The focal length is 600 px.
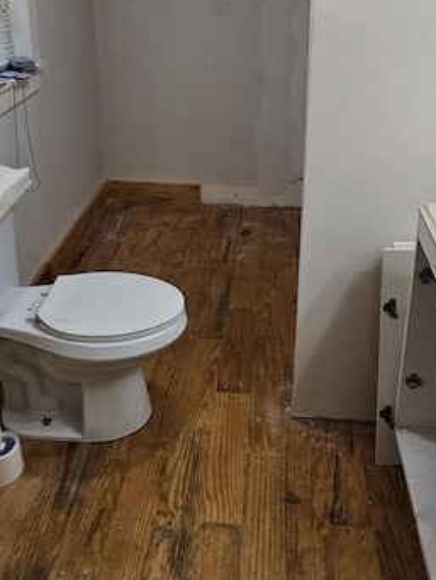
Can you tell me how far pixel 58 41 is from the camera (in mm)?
2595

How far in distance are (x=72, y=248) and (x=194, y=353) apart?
965mm

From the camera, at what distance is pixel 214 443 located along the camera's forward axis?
2.13 meters

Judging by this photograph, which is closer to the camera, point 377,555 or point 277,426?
point 377,555

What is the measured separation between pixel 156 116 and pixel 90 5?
71cm

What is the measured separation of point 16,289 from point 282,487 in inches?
40.4

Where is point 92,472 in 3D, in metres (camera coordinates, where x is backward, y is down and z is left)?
(-2.05, 0.50, 0.37)

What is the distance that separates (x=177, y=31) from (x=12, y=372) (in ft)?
6.37

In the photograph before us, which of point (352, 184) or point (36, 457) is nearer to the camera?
point (352, 184)

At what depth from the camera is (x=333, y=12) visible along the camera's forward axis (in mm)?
1484

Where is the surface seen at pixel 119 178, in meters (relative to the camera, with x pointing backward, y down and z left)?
(-3.56, -0.70, 0.59)

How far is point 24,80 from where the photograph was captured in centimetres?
229

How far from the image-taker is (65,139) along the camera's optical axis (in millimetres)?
2879

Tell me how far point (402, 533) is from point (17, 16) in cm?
225

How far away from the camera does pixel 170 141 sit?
3403 millimetres

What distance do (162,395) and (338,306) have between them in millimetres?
733

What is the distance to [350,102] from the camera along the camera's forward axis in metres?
1.61

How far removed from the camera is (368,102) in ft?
5.28

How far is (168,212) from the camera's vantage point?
11.4 ft

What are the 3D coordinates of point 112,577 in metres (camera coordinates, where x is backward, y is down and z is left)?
(-1.78, 0.67, 0.26)
